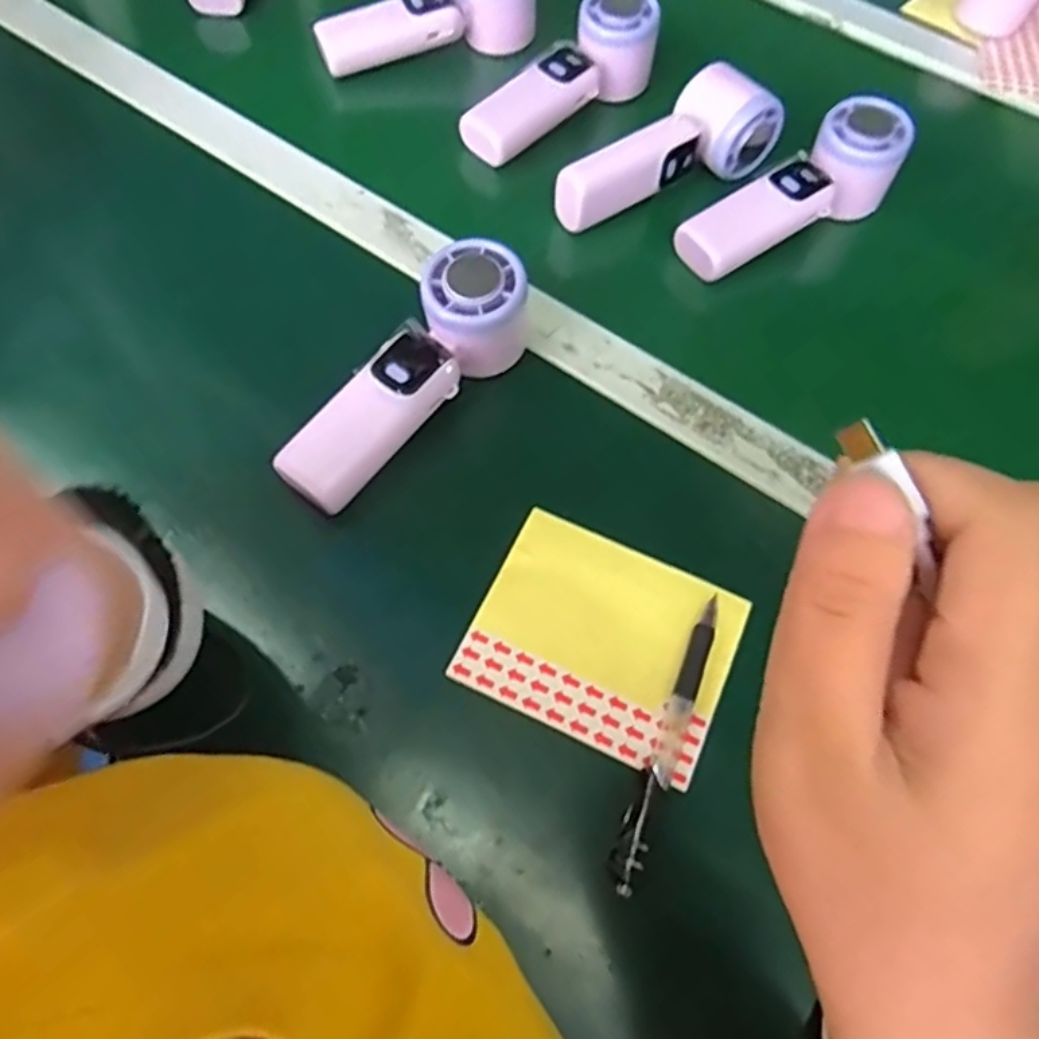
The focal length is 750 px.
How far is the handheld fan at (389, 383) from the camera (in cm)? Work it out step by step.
Opposite edges: (514, 252), (315, 507)
Actual span ~ 17.6 cm
Span in pixels = sqrt((514 - 315)**2 + (507 - 252)**2) = 323 px
Distance from the camera = focal length * actual span / span in pixels = 750 * 17.6 / 323 = 40.9 cm
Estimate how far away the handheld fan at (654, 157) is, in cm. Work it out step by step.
Opposite edges: (570, 233), (769, 90)
Actual span ~ 16.4 cm
Span in pixels = sqrt((769 - 570)**2 + (233 - 90)**2) = 245 px
Distance from the camera = focal length * actual span / span in pixels = 750 * 16.4 / 245 = 50.2 cm
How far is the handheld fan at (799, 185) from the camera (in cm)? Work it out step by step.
Opposite edges: (698, 278), (909, 117)
Actual span ~ 17.6 cm
Span in pixels = sqrt((909 - 698)**2 + (278 - 117)**2) = 265 px
Distance from the camera = focal length * actual span / span in pixels = 750 * 17.6 / 265 = 49.8 cm
